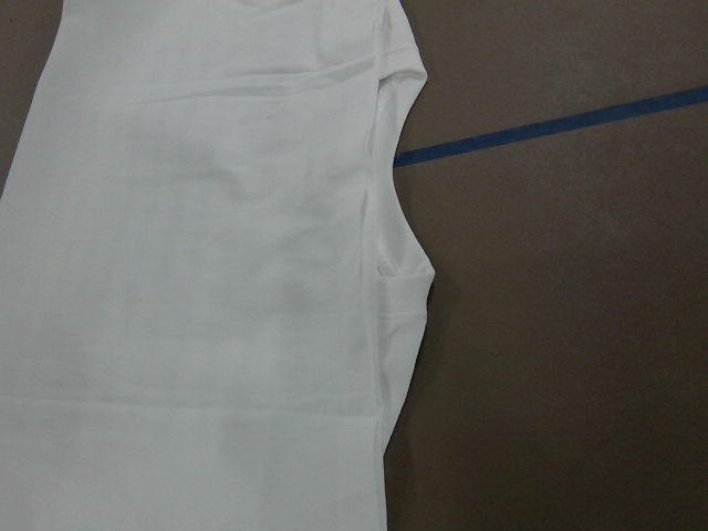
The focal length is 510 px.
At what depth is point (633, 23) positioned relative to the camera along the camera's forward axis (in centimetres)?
30.9

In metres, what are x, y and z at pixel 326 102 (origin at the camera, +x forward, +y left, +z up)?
(0.357, 0.020, 0.113)

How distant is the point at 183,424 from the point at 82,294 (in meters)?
0.131

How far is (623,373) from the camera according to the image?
0.240m

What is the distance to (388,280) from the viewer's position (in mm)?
289

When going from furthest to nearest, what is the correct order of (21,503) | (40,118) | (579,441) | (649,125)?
1. (40,118)
2. (21,503)
3. (649,125)
4. (579,441)

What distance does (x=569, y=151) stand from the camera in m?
0.290

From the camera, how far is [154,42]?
44.8 centimetres

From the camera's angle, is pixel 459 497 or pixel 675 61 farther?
pixel 675 61

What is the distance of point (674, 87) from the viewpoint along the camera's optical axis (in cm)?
28.6

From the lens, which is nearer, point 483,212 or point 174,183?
point 483,212

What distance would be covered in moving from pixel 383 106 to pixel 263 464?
232 mm

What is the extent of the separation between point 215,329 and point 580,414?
209 millimetres

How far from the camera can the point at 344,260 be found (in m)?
0.305

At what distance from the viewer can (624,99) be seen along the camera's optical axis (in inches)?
11.52

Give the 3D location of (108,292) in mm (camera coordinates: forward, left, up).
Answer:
(352, 170, -20)

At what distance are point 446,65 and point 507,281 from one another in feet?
0.517

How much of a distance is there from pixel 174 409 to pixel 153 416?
14 millimetres

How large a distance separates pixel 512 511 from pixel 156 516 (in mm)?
190

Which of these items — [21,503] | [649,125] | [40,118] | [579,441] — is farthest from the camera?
[40,118]

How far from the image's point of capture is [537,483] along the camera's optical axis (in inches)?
9.23

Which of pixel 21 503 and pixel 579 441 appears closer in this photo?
pixel 579 441

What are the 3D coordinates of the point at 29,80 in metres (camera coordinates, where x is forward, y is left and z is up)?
(0.489, 0.313, 0.176)
